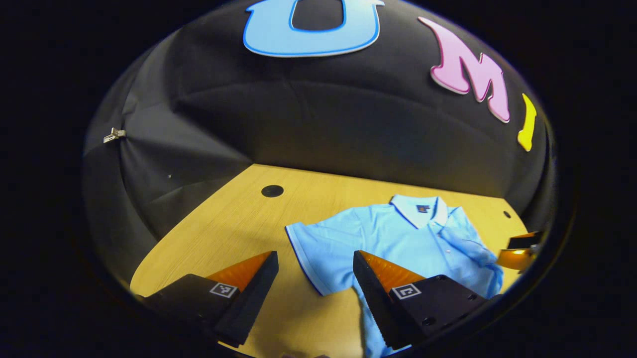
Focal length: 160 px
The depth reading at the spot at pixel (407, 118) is 11 inches.
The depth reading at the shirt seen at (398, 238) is 10 inches.
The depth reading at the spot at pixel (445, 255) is 8 inches.
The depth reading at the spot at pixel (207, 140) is 14 inches.
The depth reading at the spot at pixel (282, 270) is 8 inches.
